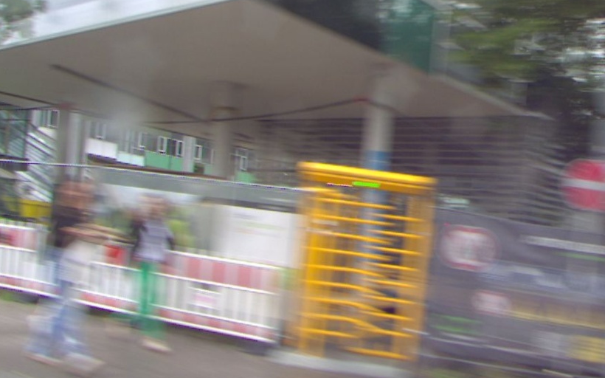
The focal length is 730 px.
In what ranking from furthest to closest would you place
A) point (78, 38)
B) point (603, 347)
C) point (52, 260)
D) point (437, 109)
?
point (437, 109), point (78, 38), point (603, 347), point (52, 260)

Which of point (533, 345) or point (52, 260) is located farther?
point (533, 345)

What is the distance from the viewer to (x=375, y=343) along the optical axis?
1068cm

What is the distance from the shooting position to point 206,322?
31.6 ft

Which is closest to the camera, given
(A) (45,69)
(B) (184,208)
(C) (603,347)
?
(C) (603,347)

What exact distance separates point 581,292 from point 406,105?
29.9 ft

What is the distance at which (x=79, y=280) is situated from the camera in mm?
7419

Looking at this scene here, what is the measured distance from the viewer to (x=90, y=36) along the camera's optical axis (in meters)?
14.8

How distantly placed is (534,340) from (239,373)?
3642 millimetres

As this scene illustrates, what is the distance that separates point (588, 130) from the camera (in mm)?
10847

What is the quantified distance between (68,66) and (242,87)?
11.9ft

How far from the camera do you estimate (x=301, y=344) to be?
30.5ft

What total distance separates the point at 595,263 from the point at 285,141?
16617mm

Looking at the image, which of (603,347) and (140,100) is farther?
(140,100)

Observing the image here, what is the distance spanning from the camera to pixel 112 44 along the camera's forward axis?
15170 millimetres

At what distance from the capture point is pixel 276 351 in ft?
29.7

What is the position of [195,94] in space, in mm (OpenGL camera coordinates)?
(-2455, 2143, -18906)

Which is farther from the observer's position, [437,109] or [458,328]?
[437,109]

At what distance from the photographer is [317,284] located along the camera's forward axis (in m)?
8.78

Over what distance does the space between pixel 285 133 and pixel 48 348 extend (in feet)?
50.8

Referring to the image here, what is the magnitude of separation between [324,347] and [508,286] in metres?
2.47

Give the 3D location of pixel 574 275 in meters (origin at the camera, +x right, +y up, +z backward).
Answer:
(3.40, -1.01, -8.68)

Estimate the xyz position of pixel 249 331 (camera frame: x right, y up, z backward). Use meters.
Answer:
(-0.63, -1.70, -9.25)
